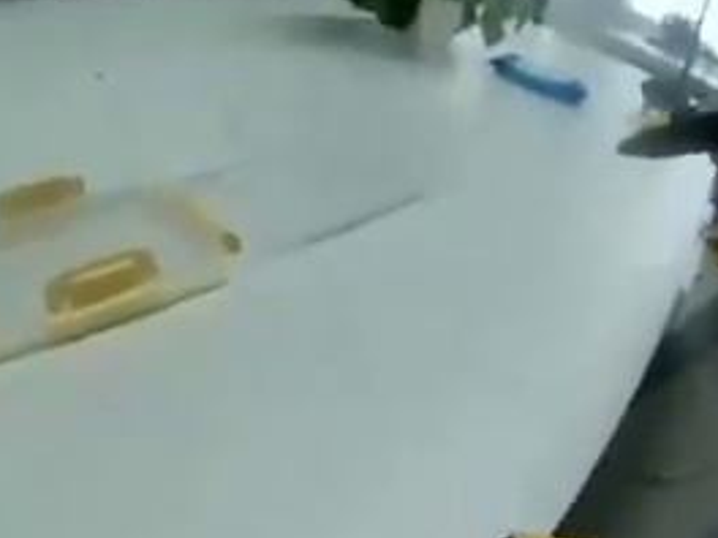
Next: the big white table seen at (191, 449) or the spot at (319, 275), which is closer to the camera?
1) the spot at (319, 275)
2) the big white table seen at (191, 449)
2) the big white table seen at (191, 449)

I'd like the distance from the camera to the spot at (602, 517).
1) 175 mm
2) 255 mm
2) 255 mm

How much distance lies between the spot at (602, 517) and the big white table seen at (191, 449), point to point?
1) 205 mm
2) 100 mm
1) 205 mm

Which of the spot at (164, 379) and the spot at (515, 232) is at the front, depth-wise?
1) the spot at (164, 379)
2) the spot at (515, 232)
1) the spot at (164, 379)

